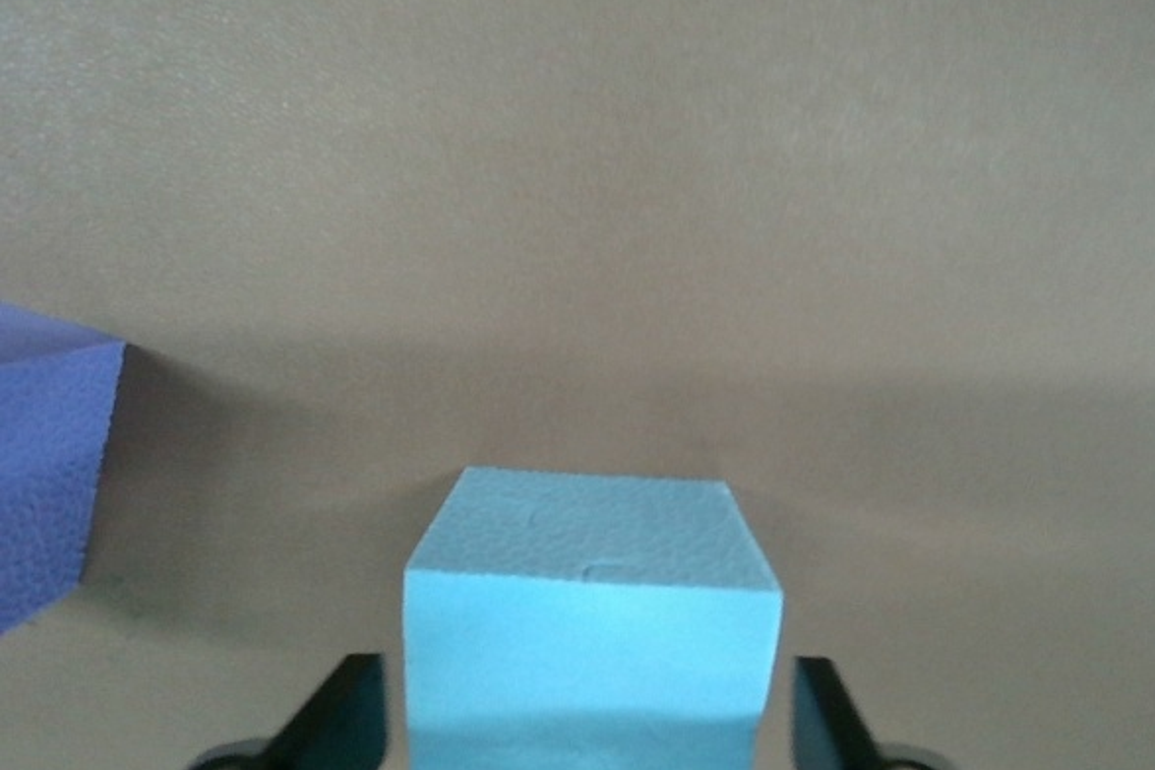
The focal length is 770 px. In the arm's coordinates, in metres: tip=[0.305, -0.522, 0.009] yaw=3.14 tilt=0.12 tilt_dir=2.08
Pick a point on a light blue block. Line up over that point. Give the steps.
Light blue block: pixel (593, 617)
Where the gripper would land: (588, 706)
Offset right in the image ~ 0.002 m
Offset up in the image ~ 0.040 m
Image right, in the arm's axes = (cos(yaw), sin(yaw)) = (cos(3.14), sin(3.14)) = (-1.000, 0.002)
Image up, in the arm's axes = (-sin(yaw), cos(yaw)) = (-0.002, -1.000)
Move = offset right * image right + offset up * image up = 0.002 * (-1.000, 0.002) + 0.040 * (-0.002, -1.000) = (-0.002, -0.040) m
New position = tip + move = (0.305, -0.522) + (-0.002, -0.040) = (0.303, -0.562) m
Length of the move = sqrt((-0.002)**2 + (-0.040)**2) = 0.040 m
Lined up before moving (within 0.02 m)? 0.040 >= 0.02, so no
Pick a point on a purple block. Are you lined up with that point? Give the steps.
Purple block: pixel (60, 365)
Where the gripper would land: (588, 706)
Offset right in the image ~ -0.098 m
Offset up in the image ~ 0.076 m
Image right, in the arm's axes = (cos(yaw), sin(yaw)) = (cos(3.14), sin(3.14)) = (-1.000, 0.002)
Image up, in the arm's axes = (-sin(yaw), cos(yaw)) = (-0.002, -1.000)
Move = offset right * image right + offset up * image up = -0.098 * (-1.000, 0.002) + 0.076 * (-0.002, -1.000) = (0.098, -0.076) m
New position = tip + move = (0.305, -0.522) + (0.098, -0.076) = (0.403, -0.598) m
Length of the move = sqrt(0.098**2 + (-0.076)**2) = 0.124 m
Lined up (within 0.02 m)? 0.124 >= 0.02, so no
